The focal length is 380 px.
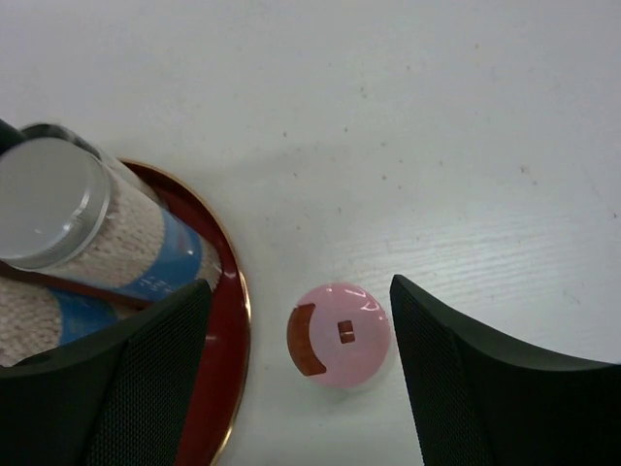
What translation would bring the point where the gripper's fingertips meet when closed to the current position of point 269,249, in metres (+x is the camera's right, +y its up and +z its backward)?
(-0.029, 0.009, -0.151)

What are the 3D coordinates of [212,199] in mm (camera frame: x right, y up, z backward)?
(-85, 31, -322)

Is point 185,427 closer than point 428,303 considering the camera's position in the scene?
No

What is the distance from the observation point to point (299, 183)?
31.4cm

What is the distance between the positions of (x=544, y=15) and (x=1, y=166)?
1.336ft

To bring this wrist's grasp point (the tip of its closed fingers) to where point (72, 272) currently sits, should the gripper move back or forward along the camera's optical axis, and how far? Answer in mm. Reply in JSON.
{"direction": "forward", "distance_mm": 27}

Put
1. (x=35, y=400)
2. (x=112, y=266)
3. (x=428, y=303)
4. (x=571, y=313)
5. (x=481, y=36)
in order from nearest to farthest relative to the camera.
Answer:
(x=35, y=400), (x=428, y=303), (x=112, y=266), (x=571, y=313), (x=481, y=36)

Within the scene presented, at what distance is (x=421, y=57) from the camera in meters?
0.332

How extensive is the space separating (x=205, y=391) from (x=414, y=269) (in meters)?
0.174

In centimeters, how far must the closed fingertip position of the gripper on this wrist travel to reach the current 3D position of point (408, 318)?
4.5

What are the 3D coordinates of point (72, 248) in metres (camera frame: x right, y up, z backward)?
(-0.102, -0.005, -0.161)

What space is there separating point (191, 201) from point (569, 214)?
0.284 metres

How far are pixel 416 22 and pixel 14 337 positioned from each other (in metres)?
0.377

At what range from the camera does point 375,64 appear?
0.338 metres

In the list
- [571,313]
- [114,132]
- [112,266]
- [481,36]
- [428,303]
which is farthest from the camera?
[114,132]

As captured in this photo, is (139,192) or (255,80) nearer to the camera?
(139,192)

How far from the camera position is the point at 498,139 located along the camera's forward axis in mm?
298

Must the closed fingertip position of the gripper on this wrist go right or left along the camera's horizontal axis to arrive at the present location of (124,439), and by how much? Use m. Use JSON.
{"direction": "left", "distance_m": 0.036}

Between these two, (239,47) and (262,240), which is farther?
(239,47)

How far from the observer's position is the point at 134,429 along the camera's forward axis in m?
0.088

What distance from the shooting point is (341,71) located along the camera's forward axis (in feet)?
1.118

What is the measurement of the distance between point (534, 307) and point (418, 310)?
191 millimetres

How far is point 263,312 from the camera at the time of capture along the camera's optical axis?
28.6 centimetres

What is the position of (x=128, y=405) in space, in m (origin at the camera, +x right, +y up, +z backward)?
(-0.041, -0.038, -0.085)

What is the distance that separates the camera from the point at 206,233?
1.000 feet

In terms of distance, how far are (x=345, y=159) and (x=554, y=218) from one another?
0.161m

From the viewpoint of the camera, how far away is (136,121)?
1.184 ft
